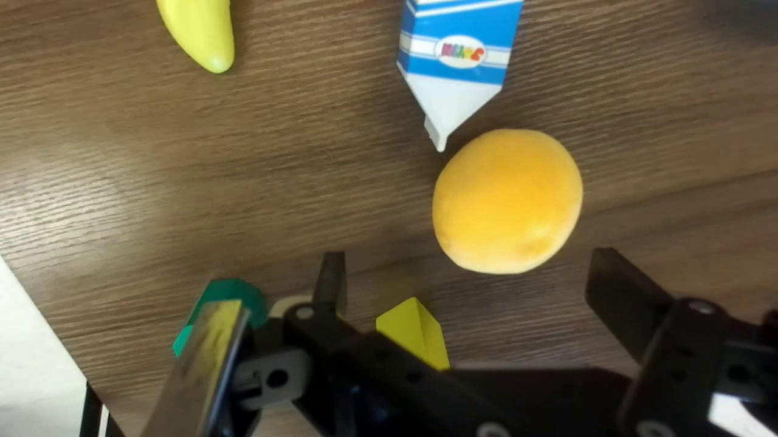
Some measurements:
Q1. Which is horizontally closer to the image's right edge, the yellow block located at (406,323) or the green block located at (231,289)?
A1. the yellow block

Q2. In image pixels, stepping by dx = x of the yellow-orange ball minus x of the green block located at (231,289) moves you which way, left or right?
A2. right

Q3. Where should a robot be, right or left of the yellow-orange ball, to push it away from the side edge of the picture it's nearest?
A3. right

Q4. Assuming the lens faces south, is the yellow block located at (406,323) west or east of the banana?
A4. west

